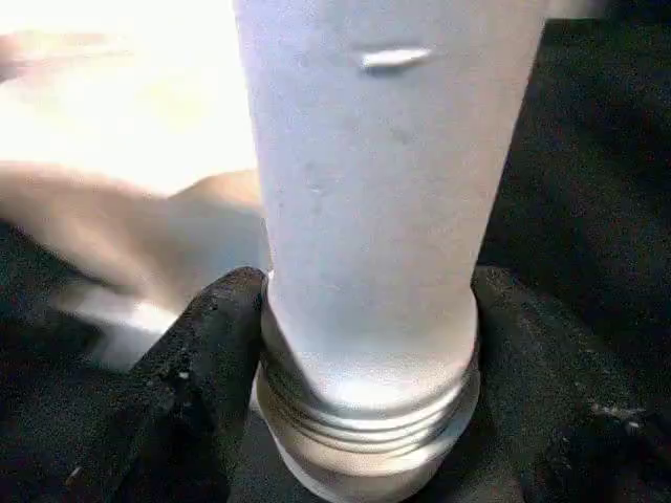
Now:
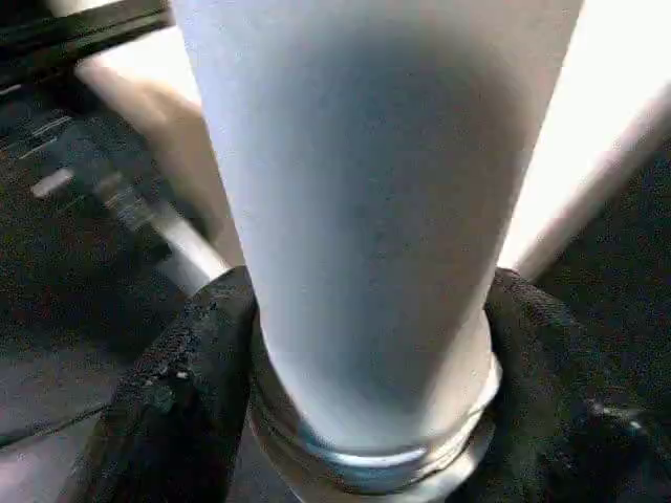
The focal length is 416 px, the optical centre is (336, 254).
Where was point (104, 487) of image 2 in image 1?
on the gripper
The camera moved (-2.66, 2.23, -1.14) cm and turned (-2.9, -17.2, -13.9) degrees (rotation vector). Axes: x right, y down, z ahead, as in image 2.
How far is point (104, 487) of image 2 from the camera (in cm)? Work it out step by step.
In image 1: it moves with the camera, so can't triangulate
Estimated depth ≈ 5.5 cm
